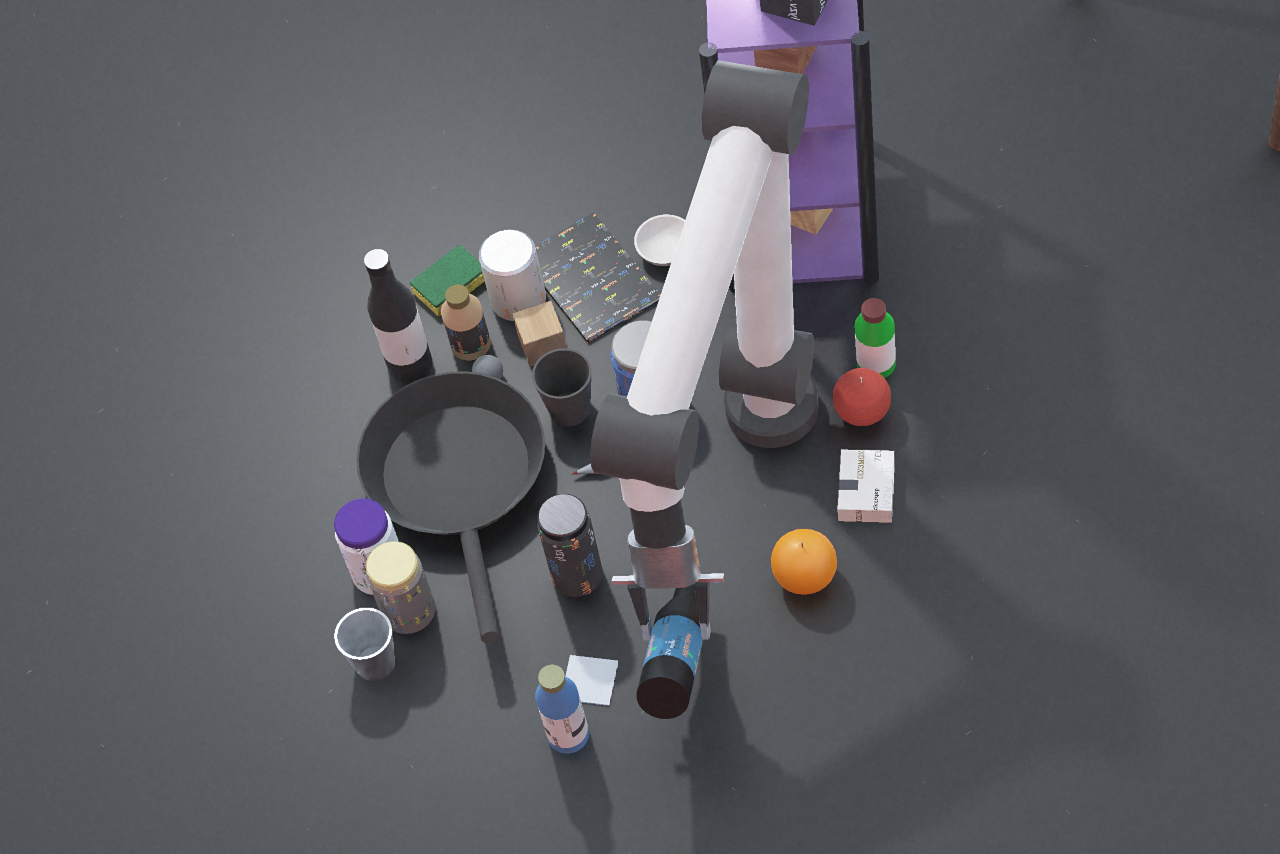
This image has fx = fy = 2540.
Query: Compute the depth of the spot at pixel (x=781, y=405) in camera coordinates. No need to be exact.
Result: 10 feet
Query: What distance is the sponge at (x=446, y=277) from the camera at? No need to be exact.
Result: 11 feet
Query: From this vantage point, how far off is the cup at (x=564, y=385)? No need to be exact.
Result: 11 feet
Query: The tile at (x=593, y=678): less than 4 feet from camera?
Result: No
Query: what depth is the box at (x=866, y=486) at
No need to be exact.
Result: 10 feet
